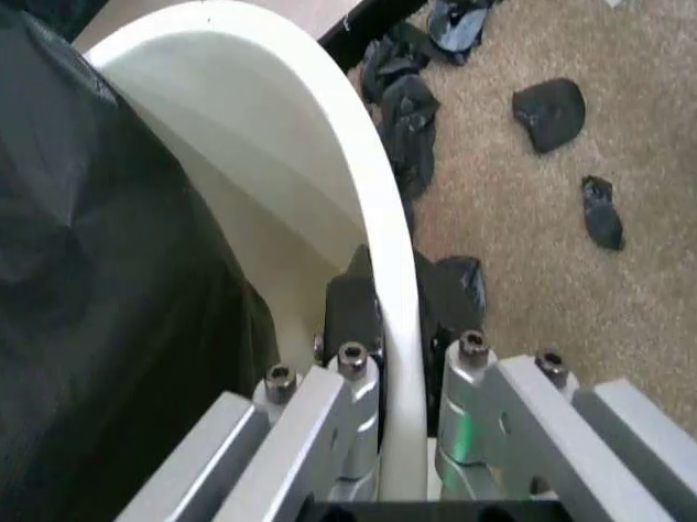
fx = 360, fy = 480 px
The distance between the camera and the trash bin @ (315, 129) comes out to 15 cm.
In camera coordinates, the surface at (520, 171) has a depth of 35 cm.
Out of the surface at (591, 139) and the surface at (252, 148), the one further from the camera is the surface at (591, 139).
